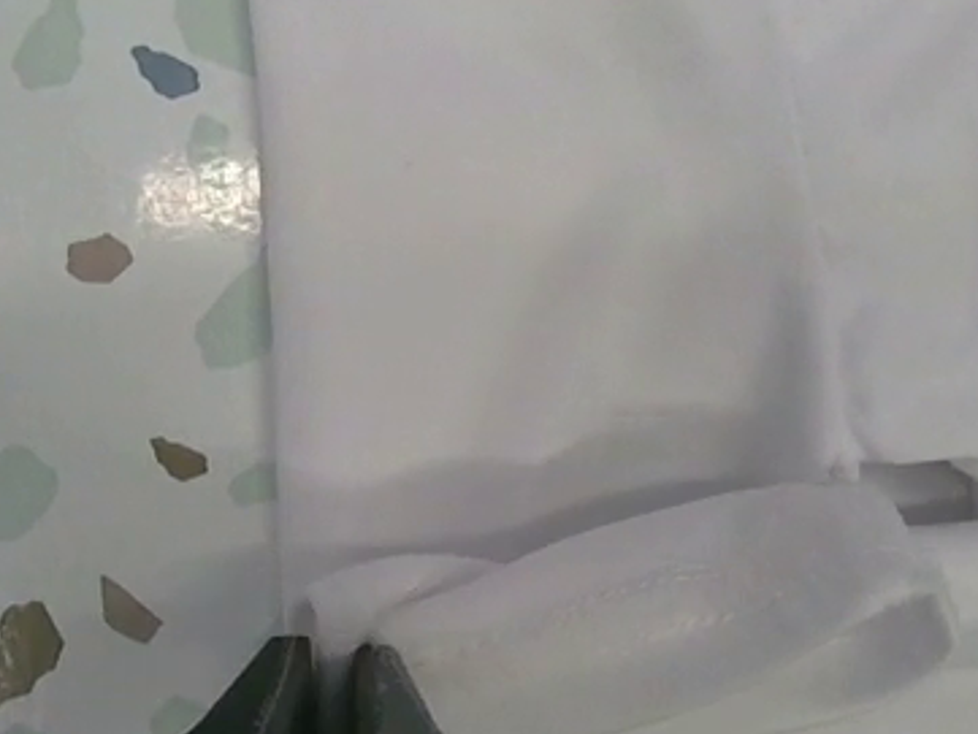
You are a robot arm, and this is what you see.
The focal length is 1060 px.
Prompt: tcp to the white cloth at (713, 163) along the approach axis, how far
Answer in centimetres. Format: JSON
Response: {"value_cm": 8}

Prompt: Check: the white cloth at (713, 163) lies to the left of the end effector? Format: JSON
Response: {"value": false}

